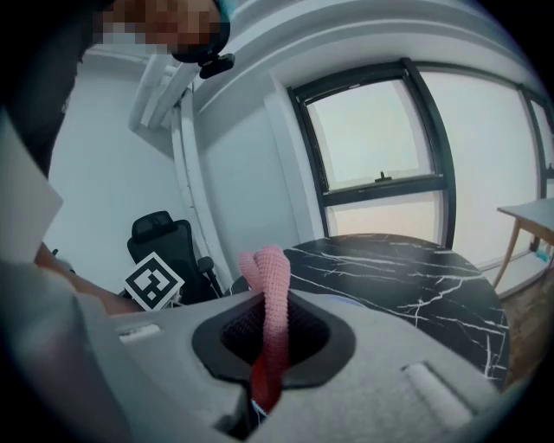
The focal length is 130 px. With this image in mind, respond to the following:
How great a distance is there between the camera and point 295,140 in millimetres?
648

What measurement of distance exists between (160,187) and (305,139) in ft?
3.974

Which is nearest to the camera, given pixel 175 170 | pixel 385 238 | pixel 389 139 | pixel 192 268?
pixel 385 238

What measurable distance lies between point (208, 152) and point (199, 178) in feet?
1.005

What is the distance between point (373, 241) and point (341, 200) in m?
0.425

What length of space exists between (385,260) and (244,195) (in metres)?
0.817

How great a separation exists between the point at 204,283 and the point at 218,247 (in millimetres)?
330

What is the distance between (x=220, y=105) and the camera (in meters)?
0.742

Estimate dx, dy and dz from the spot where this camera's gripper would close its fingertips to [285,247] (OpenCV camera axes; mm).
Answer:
(51, 114, 700)

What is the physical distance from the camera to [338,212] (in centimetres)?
90.9

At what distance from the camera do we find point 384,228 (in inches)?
30.75

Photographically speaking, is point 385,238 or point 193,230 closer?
point 385,238

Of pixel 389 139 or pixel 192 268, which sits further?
pixel 192 268

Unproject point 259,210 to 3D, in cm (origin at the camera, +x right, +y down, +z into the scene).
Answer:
(-12.1, -6.8, 82.0)

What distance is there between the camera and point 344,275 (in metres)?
0.355

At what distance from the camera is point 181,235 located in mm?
830

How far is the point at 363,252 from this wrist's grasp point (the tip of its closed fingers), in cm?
47.2

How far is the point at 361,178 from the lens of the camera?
0.796 m

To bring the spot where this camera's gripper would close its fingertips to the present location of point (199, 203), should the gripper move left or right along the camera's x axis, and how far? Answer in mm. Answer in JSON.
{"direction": "left", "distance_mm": 510}

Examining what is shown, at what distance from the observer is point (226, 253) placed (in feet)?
3.642

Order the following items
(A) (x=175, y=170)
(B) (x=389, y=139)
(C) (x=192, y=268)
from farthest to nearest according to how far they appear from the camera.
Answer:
(A) (x=175, y=170) > (C) (x=192, y=268) > (B) (x=389, y=139)

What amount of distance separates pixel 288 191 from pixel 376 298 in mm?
597

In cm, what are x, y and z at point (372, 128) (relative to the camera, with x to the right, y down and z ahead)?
(62.9, -62.0, 64.7)

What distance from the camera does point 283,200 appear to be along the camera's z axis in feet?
2.385

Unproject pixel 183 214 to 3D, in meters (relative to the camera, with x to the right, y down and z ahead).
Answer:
(-0.852, -0.064, 1.017)

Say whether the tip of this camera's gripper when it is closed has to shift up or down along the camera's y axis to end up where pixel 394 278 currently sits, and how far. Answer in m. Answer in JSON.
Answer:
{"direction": "down", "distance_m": 0.101}

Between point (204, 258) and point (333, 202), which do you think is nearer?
point (204, 258)
